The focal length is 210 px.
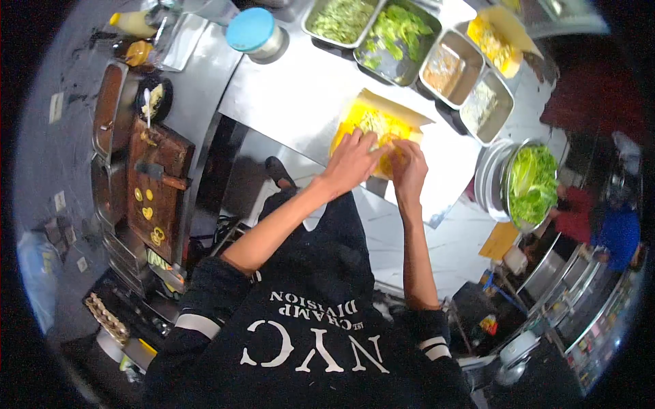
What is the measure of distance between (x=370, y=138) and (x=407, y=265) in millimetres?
264

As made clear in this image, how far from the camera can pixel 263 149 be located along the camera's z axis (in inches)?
48.12

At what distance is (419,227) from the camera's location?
1.300 ft

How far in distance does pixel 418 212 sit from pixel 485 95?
0.381m

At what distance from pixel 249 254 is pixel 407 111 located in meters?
0.446

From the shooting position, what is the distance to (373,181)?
1.712ft

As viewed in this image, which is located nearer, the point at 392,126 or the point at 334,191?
the point at 334,191

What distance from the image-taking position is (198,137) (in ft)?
1.551

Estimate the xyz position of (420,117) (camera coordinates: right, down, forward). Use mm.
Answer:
(206, -194, 444)

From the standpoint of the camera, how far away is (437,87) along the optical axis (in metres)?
0.412

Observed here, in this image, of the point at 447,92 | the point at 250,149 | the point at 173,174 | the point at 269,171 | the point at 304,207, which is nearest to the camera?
the point at 304,207

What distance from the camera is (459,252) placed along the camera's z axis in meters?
1.580

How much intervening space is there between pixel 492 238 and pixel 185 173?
2361 mm

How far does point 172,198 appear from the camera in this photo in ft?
1.702

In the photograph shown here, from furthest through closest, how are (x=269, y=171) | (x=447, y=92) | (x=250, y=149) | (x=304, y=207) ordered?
(x=269, y=171)
(x=250, y=149)
(x=447, y=92)
(x=304, y=207)

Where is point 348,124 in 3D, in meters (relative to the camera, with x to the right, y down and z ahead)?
(0.032, -0.164, 0.443)

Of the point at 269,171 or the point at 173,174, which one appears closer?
the point at 173,174

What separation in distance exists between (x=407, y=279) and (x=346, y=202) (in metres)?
0.484

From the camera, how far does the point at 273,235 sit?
0.345m

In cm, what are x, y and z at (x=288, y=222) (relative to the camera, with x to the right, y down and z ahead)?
(-7.8, 4.2, 35.6)

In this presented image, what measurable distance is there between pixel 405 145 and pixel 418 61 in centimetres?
21.9

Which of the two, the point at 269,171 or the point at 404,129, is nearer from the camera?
the point at 404,129

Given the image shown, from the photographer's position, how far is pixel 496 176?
49.0cm
